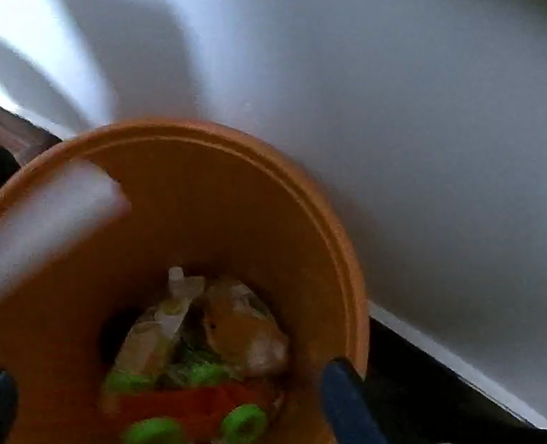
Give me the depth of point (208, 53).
From the lens, point (208, 53) is about 0.194 m away.
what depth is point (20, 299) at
In this image, the depth of point (20, 299) is roughly 0.259 m.
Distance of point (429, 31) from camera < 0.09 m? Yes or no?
no
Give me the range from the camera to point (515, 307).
The camera's distance to point (515, 307) comes out to 0.223 m.
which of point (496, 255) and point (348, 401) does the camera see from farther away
Of the pair point (496, 255) and point (348, 401), the one farther out is point (496, 255).
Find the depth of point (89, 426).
From the viewpoint of this photo, point (89, 426) is 0.305 m away.
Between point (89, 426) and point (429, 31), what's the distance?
The vector from point (89, 426) to point (429, 31) has a length of 0.353 m.
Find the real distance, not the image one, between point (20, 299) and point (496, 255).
The straight-line distance between point (20, 299) and point (496, 255) is 0.296 m.
